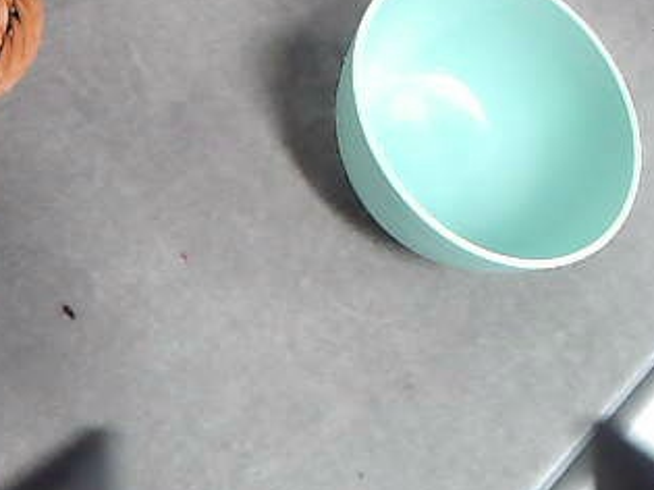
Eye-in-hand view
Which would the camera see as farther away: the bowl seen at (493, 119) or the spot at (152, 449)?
The bowl seen at (493, 119)
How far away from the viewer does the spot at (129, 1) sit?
35.1 centimetres
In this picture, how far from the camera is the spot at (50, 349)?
30.1 centimetres
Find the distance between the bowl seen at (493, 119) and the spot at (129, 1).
15.5 centimetres
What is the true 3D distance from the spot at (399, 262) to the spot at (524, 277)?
5.8 centimetres
